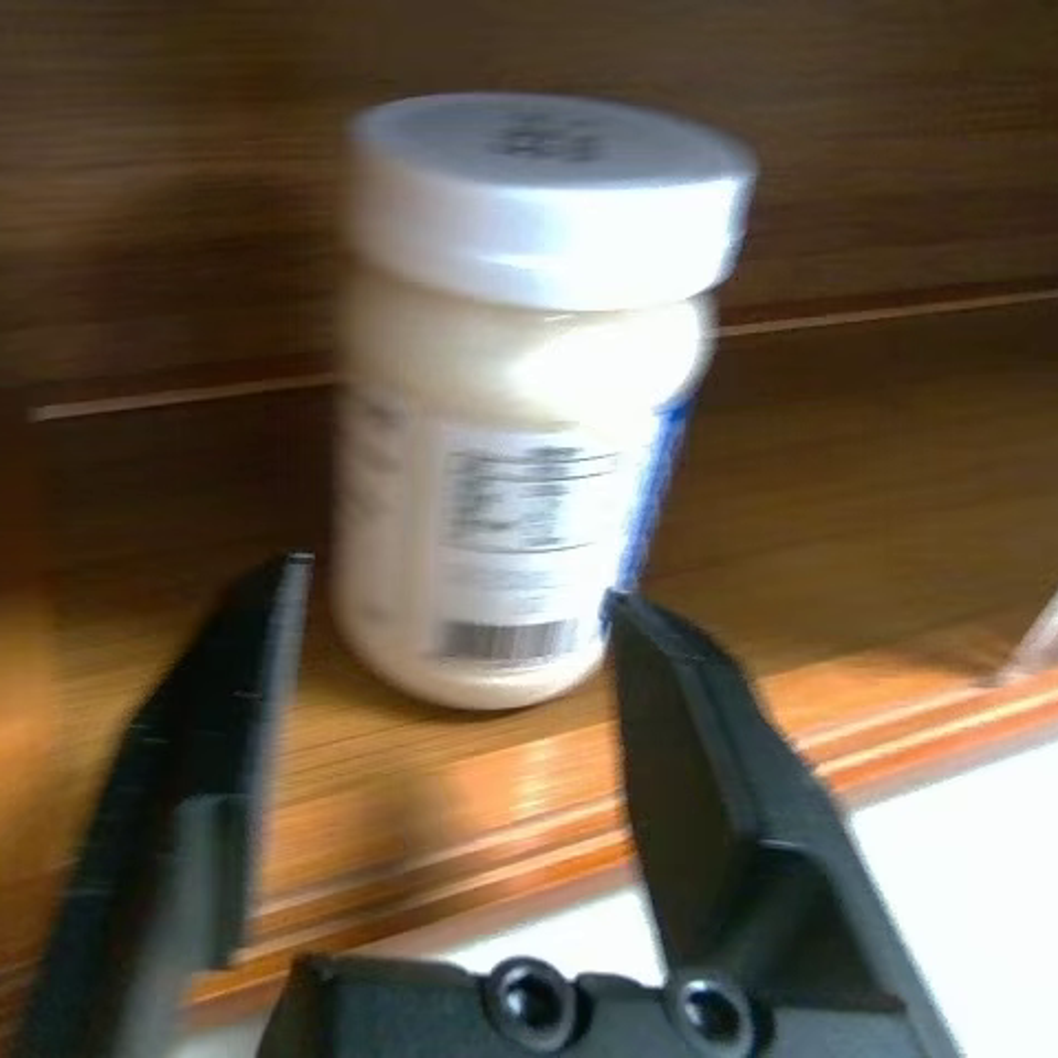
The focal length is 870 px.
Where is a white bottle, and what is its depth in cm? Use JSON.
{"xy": [538, 236], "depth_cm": 10.7}
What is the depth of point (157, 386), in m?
0.236
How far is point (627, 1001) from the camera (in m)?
0.064
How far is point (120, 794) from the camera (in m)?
0.076
